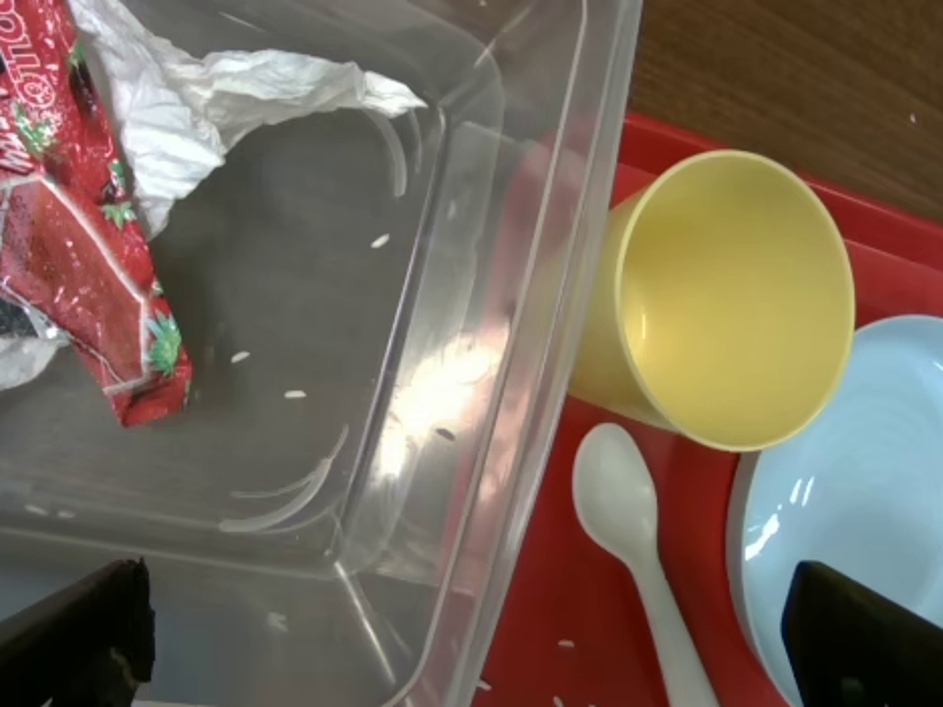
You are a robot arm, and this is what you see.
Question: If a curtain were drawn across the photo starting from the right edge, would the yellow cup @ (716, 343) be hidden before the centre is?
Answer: Yes

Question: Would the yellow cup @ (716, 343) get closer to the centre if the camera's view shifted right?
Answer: Yes

